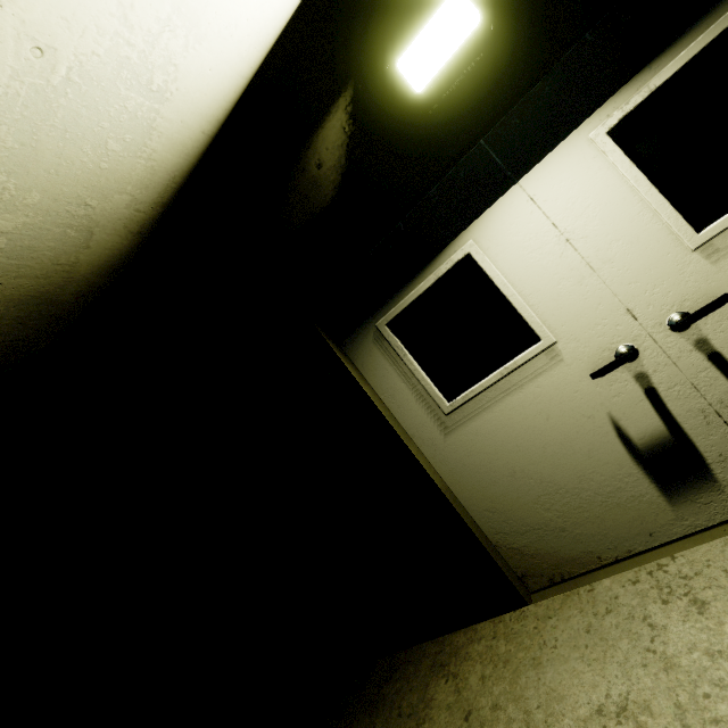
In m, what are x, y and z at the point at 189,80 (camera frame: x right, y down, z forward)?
(-0.87, -1.41, 1.81)

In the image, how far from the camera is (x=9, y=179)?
1.66 metres

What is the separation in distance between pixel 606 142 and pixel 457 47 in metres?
0.90

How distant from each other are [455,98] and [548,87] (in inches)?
18.8

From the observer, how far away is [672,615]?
1736 mm

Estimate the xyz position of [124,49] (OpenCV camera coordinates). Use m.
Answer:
(-1.01, -1.33, 1.54)

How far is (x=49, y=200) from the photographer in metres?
1.86

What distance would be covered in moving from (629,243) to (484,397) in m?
1.14

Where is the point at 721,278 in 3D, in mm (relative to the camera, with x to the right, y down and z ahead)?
(1769, -425, 1800)

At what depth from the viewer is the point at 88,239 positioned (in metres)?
2.19

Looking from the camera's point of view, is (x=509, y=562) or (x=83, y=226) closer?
(x=83, y=226)

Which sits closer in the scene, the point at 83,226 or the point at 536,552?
the point at 83,226

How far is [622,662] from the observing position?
5.60ft

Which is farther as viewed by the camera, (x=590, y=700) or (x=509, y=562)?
(x=509, y=562)

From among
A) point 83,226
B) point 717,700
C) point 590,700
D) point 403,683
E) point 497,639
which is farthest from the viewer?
point 403,683

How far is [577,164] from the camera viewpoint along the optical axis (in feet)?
6.34

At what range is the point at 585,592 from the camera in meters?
2.18

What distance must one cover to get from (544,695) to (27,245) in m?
3.57

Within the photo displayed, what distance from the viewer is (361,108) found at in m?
2.18

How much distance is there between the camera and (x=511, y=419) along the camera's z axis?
7.57ft

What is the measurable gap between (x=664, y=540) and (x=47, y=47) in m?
3.77

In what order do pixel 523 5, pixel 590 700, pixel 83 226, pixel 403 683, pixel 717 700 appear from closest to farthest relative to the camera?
pixel 717 700 < pixel 590 700 < pixel 523 5 < pixel 83 226 < pixel 403 683

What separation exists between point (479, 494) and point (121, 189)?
2.89 meters
